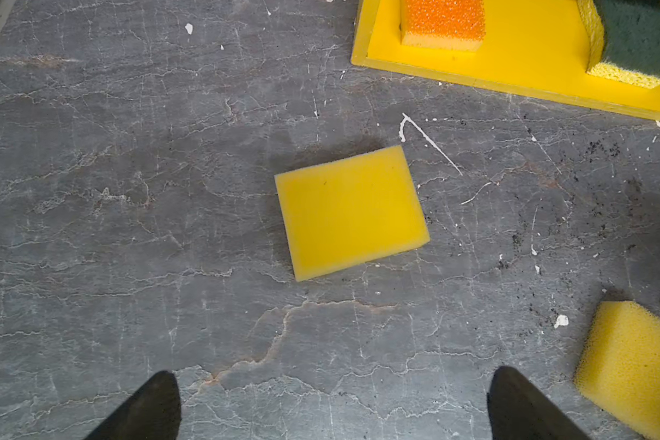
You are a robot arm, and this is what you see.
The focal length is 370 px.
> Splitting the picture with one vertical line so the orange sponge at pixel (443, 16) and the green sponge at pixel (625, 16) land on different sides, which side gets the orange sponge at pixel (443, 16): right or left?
left
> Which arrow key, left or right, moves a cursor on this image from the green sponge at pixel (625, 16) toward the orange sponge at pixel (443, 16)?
left
